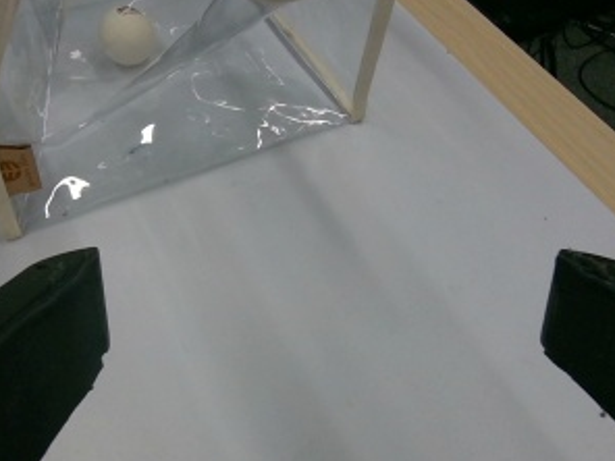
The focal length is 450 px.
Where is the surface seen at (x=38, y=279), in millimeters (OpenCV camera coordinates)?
(-43, 8, 71)

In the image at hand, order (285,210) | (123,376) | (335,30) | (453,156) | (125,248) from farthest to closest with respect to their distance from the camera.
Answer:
(335,30)
(453,156)
(285,210)
(125,248)
(123,376)

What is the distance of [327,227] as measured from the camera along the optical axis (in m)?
0.288

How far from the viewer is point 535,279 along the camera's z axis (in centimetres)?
28.7

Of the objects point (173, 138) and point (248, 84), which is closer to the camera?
point (173, 138)

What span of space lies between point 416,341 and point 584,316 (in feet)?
0.600

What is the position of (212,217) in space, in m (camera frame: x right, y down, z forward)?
(-0.059, -0.008, 0.281)

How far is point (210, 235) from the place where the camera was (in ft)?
0.899

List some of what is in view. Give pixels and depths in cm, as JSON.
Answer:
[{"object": "brown label", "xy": [19, 169], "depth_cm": 23.6}, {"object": "bag", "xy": [161, 102], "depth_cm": 32.4}, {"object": "ball", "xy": [129, 34], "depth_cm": 35.3}]

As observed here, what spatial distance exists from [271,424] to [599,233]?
25.1 centimetres

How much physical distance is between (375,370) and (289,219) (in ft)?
0.344

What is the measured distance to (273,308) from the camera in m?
0.255

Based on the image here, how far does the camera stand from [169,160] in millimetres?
298

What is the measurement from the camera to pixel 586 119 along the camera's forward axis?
1.320ft

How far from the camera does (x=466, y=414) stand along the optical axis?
23.9 centimetres

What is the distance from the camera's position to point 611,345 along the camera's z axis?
0.249 ft

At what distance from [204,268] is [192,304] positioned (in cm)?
2.3

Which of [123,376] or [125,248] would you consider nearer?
[123,376]
